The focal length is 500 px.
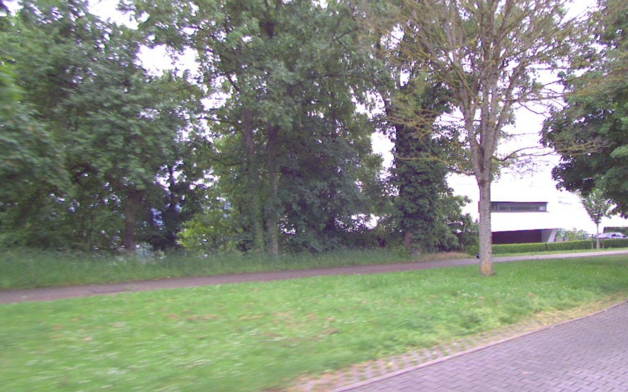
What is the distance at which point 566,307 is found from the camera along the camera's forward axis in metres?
8.72

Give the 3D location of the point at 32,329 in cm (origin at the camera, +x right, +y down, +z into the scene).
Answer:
(-362, 166, 657)

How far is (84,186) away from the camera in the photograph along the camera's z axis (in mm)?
21517

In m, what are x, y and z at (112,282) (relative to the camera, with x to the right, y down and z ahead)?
(-5.46, 2.28, 13.82)

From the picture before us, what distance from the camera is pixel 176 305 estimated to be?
27.7ft

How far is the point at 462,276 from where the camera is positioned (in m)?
12.5

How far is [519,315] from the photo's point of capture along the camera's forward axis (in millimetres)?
7837

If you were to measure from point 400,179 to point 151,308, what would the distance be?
1764cm

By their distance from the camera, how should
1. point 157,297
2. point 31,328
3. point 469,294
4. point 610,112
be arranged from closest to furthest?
point 31,328 < point 469,294 < point 157,297 < point 610,112

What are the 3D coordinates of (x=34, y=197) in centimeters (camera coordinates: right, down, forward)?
(-1054, 10, 1959)

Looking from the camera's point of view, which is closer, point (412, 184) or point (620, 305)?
point (620, 305)

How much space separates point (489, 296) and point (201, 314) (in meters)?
5.05

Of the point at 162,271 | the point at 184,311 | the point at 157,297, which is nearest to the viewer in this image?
the point at 184,311

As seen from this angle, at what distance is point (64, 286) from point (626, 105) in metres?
18.3

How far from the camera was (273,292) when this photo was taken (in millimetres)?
10261

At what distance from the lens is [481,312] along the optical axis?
300 inches

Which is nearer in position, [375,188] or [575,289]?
[575,289]

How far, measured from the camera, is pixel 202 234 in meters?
42.9

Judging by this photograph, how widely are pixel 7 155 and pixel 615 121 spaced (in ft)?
59.3

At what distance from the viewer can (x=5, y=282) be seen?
12.5 metres

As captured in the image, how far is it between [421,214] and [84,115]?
48.8ft

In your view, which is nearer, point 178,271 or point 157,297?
point 157,297

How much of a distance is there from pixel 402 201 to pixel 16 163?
16275 millimetres
